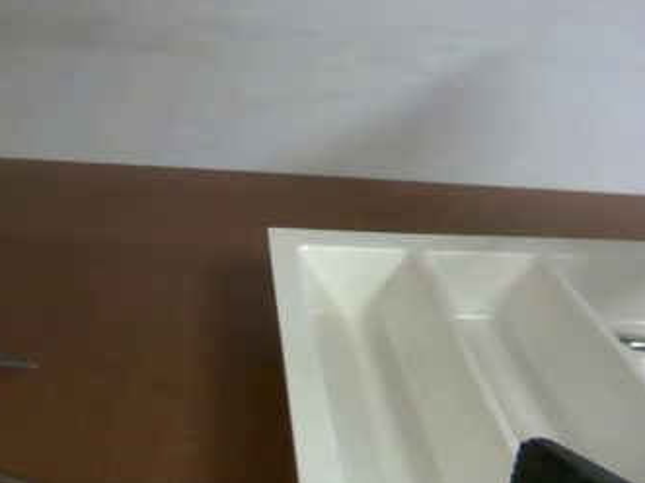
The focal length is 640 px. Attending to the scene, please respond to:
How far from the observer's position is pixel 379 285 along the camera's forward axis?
410 millimetres

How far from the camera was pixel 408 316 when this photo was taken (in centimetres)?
38.6

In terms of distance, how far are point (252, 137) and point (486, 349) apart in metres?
0.310

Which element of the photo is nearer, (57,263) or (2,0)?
(57,263)

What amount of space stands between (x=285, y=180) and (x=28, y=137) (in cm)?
25.7

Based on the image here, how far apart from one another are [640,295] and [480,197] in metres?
0.209

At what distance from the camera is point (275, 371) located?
36.8 cm

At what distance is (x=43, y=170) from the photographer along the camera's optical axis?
1.900ft

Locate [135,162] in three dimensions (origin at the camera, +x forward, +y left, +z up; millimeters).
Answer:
(612, 187, 79)

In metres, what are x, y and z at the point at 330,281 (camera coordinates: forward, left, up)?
(0.402, -0.003, -0.025)

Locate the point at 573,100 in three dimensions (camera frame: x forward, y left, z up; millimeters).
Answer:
(625, -225, 129)

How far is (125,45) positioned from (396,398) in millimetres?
398

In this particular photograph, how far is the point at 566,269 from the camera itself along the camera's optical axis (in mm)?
421

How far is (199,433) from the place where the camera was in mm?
318

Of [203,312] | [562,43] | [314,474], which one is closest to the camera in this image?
[314,474]

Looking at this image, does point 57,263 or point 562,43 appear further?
point 562,43

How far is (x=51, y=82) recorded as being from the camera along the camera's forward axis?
1.860ft

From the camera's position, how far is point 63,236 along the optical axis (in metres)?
0.475

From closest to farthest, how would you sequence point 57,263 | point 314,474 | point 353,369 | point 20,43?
point 314,474
point 353,369
point 57,263
point 20,43

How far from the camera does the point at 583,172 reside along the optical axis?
0.660 meters

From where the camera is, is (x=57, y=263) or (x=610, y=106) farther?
(x=610, y=106)

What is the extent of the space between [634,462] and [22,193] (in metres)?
0.486

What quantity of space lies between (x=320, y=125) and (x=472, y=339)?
278 mm
